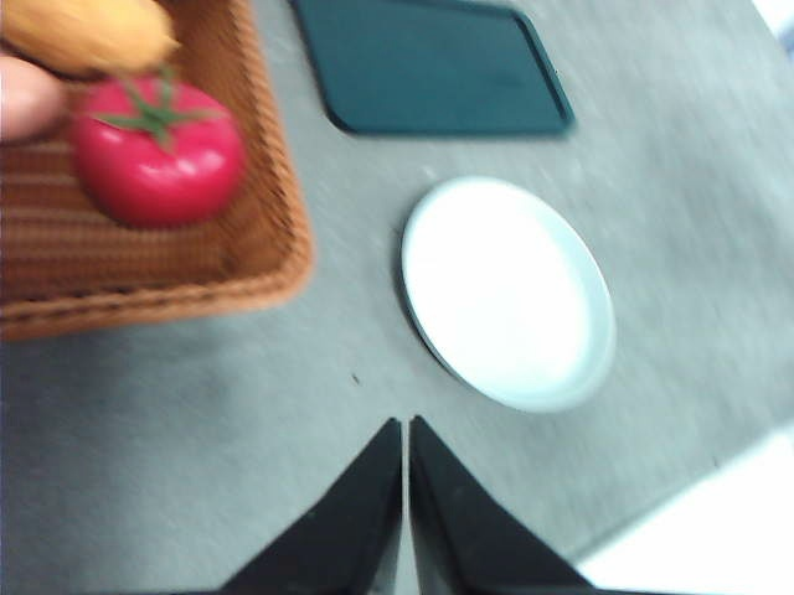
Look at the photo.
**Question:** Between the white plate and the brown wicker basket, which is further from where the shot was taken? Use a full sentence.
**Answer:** Of the brown wicker basket and the white plate, the camera is farther from the white plate.

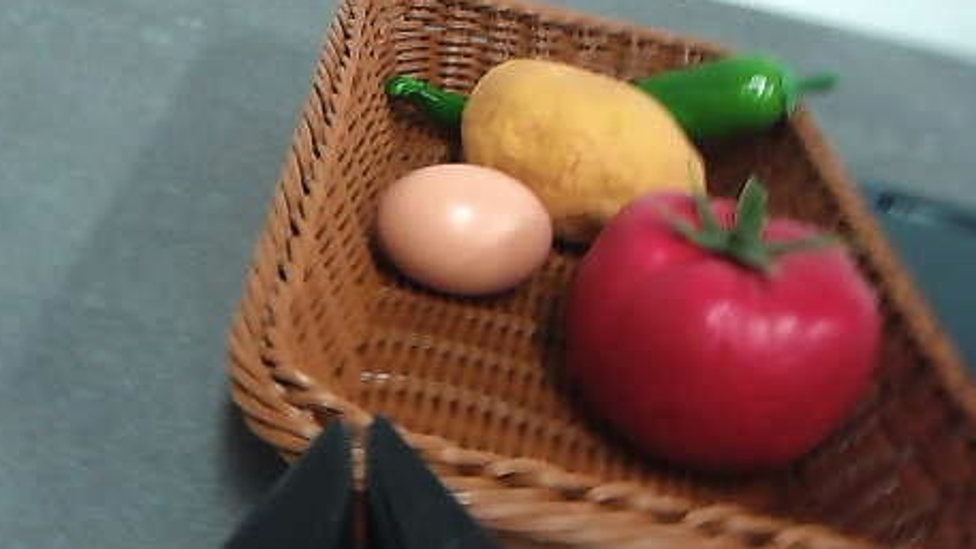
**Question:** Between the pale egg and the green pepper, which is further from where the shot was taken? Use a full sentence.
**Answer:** Of the green pepper and the pale egg, the camera is farther from the green pepper.

